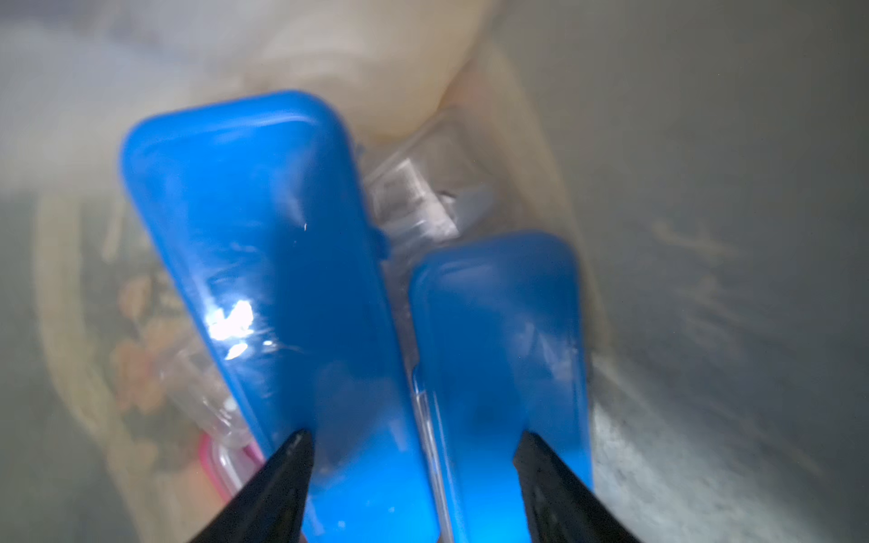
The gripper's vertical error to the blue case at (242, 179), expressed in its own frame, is 73 mm up.
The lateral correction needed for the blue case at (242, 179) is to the left.
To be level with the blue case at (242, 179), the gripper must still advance 15 mm.
